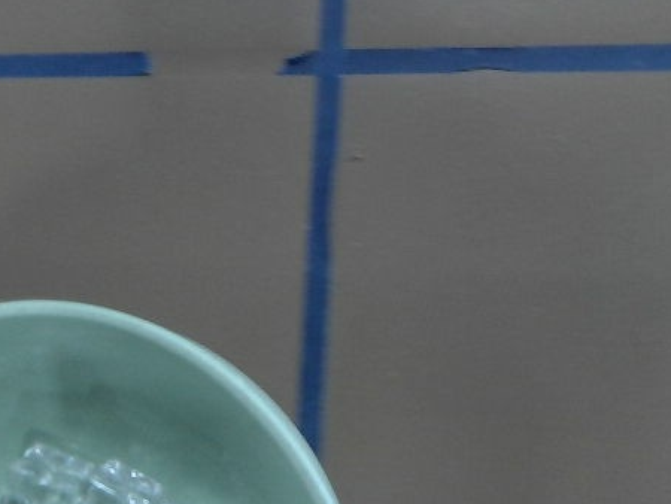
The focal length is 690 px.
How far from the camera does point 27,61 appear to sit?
0.273 m

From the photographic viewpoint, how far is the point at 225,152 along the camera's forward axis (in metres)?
0.266

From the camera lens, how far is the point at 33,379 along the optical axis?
0.638ft

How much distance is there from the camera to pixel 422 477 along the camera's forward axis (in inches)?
10.15

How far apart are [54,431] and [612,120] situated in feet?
0.714

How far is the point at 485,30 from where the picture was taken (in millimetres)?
262

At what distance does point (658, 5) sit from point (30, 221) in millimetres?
254

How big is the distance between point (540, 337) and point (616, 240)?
0.045 meters

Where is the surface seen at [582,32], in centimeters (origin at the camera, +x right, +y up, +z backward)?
(9.2, 8.2, -25.9)

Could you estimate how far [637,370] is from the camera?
254 mm

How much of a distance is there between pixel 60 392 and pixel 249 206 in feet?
0.329

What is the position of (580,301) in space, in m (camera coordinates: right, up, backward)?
(0.089, -0.018, -0.256)

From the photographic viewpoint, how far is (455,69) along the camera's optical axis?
262mm

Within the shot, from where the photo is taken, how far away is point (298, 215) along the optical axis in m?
0.264

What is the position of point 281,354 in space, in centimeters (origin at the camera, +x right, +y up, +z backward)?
(-2.1, -3.9, -26.2)

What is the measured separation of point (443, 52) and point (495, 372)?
12.1 centimetres

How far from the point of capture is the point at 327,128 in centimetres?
26.4

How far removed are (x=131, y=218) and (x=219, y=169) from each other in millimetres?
40
